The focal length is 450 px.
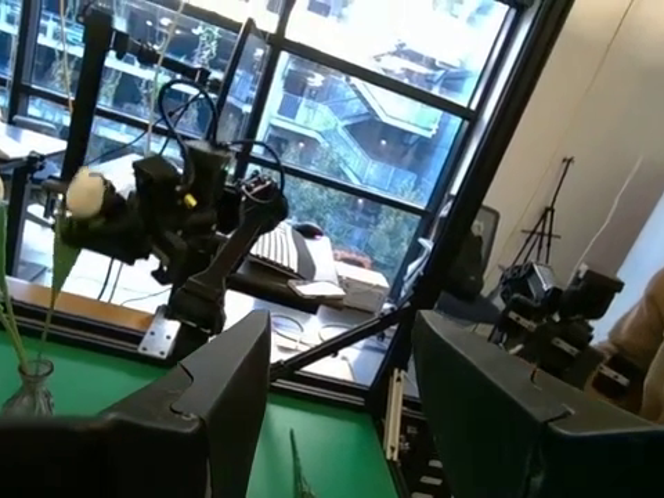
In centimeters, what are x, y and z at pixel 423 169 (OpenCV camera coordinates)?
(72.7, -63.8, 365.3)

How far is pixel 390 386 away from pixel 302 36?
2968 millimetres

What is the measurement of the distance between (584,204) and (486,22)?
1.507 meters

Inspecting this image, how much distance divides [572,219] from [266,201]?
3378mm

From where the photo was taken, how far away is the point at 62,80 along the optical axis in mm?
2953

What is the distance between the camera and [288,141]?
3.466 m

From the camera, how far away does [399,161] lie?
11.844ft

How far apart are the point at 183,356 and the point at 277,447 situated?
23.4 centimetres

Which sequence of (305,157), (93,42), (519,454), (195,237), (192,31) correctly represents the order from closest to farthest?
(519,454)
(195,237)
(93,42)
(192,31)
(305,157)

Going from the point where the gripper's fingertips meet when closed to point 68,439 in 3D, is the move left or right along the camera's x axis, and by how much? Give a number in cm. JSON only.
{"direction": "left", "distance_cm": 2.3}

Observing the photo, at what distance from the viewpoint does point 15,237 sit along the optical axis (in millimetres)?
2071

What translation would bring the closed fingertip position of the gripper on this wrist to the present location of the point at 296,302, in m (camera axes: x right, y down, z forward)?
(-0.096, 0.117, 1.038)

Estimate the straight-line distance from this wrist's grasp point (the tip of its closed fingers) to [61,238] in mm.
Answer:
492

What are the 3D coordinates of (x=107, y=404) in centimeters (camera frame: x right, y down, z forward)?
(-33.4, 23.1, 63.7)

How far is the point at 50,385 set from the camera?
0.629 metres

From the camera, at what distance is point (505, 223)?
11.292 ft

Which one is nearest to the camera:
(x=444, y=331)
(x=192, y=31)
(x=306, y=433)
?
(x=444, y=331)

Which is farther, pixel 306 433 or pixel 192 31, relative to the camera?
pixel 192 31

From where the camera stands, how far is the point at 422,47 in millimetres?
3332

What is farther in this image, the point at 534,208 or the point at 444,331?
the point at 534,208

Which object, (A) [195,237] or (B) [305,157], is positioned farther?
(B) [305,157]

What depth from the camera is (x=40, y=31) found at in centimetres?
282.5

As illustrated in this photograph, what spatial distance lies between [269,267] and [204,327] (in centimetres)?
49.4

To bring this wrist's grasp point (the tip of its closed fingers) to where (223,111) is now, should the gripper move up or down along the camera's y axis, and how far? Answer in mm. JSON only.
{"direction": "up", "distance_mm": 340}

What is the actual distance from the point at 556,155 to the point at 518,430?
3650mm

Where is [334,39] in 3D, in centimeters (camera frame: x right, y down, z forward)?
(0.7, -150.7, 323.0)

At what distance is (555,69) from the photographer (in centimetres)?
309.5
